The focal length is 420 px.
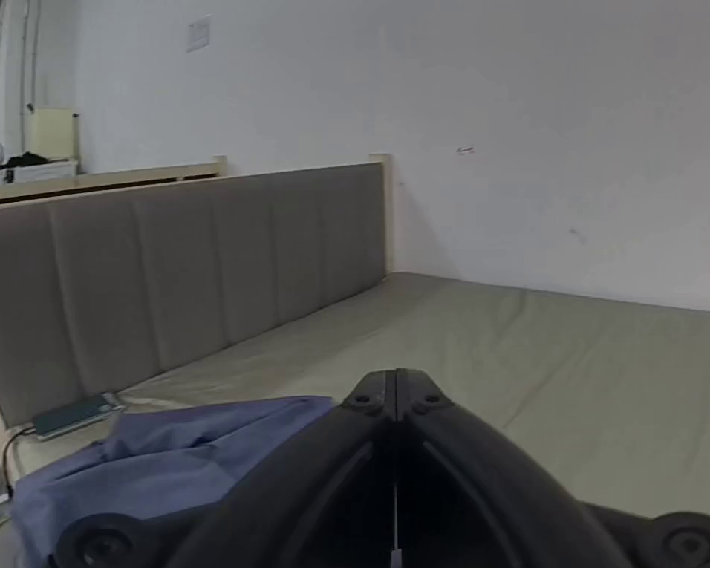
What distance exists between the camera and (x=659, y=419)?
20.50 inches

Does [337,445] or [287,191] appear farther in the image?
[287,191]

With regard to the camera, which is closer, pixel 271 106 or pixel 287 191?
pixel 287 191

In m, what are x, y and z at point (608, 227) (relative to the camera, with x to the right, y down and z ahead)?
(0.648, -0.123, 0.946)

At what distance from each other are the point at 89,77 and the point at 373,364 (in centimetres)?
347.8

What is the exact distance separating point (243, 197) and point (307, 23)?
2.948 ft

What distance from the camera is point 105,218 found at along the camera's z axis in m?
0.634

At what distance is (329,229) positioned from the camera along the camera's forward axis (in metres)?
1.079

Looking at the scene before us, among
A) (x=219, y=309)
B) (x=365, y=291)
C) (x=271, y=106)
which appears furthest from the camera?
(x=271, y=106)

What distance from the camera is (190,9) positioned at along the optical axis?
5.706ft

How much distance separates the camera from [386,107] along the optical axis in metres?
1.239

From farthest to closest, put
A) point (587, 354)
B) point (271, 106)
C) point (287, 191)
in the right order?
point (271, 106) > point (287, 191) > point (587, 354)

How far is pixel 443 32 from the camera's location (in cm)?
104.9

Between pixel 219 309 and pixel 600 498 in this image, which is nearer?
pixel 600 498

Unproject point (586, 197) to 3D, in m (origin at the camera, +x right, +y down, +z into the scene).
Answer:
(0.595, -0.206, 0.960)

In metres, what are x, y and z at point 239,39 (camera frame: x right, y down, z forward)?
(-0.525, -1.027, 1.568)

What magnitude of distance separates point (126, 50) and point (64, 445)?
2.694m

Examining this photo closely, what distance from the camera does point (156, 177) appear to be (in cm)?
153.7

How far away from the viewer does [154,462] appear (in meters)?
0.493

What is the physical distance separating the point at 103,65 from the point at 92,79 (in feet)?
0.961

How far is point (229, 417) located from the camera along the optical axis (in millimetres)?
612

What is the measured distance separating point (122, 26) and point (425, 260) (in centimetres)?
265.7

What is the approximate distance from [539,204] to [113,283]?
1.011m
